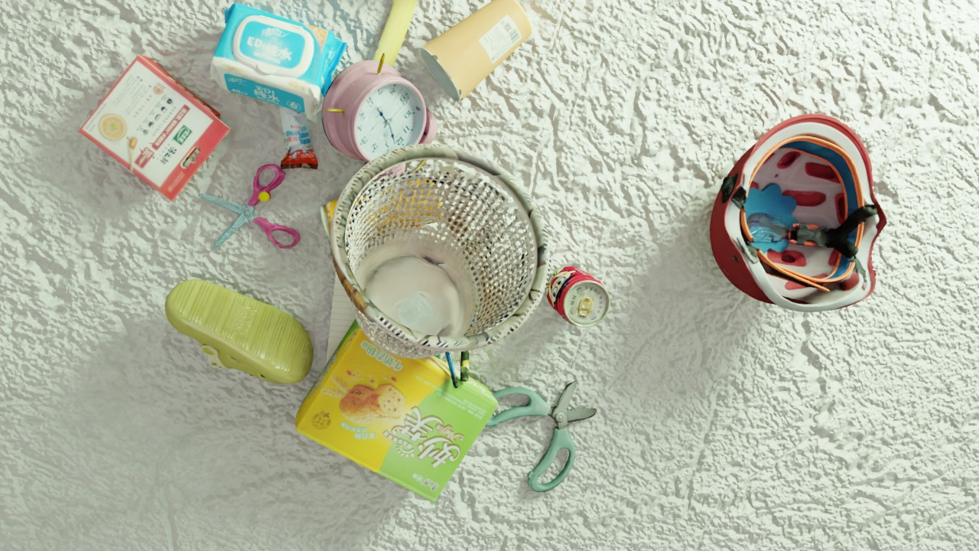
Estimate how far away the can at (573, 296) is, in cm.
90.7
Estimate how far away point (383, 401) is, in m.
0.867
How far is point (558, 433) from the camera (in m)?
0.971
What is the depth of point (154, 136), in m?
0.800
